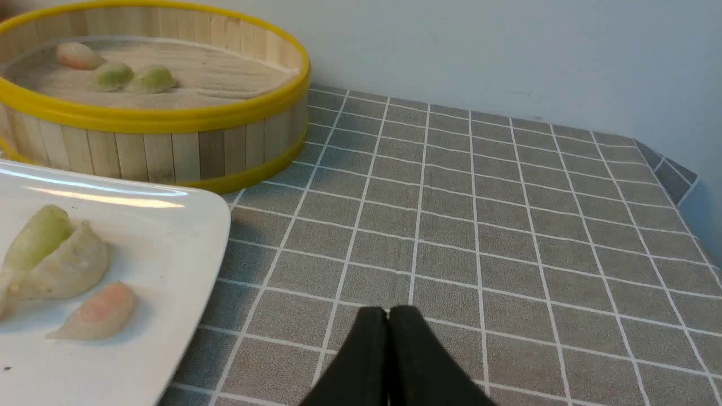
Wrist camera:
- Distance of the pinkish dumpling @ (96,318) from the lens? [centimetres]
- 27.2 cm
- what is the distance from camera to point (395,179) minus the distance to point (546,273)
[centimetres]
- 8.7 cm
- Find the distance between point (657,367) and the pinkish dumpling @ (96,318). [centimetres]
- 31.1 cm
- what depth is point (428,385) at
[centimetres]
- 8.1 cm
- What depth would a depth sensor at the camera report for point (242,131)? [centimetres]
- 40.1 cm
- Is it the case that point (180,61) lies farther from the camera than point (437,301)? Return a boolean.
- true
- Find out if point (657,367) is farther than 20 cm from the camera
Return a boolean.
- true
